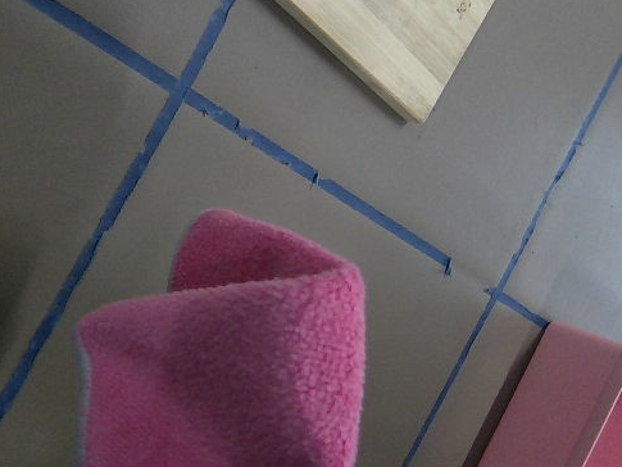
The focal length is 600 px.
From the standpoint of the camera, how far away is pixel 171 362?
0.184m

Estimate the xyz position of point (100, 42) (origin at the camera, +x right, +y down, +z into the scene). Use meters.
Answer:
(-0.123, -0.112, 0.341)

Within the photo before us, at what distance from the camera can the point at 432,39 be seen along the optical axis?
45.8 centimetres

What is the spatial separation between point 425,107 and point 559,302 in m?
0.335

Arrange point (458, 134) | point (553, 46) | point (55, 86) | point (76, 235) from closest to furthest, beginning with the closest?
point (55, 86) → point (76, 235) → point (458, 134) → point (553, 46)

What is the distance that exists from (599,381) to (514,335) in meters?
0.089

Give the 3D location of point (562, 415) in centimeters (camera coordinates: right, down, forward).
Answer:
(25.7, 18.6, 63.0)

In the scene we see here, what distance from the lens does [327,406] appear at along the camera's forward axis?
0.156 metres

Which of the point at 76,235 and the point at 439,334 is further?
the point at 439,334

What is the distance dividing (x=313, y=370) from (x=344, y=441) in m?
0.021

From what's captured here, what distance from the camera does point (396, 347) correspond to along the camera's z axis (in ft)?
1.825

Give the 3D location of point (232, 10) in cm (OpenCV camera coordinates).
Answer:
(-5.1, -14.4, 37.9)

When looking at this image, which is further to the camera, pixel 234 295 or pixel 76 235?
pixel 76 235

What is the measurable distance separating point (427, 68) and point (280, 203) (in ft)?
0.514

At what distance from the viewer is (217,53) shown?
1.252 ft

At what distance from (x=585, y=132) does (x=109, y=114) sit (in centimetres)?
48.7

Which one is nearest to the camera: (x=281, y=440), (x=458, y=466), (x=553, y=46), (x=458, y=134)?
(x=281, y=440)

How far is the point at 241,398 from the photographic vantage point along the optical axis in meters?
0.162

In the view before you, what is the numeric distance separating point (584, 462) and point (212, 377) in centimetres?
55.0

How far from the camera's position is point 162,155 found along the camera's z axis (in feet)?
1.249

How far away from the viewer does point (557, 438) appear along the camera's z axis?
62.6cm

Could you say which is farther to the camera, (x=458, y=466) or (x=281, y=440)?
(x=458, y=466)

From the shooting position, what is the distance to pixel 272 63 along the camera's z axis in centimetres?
40.5
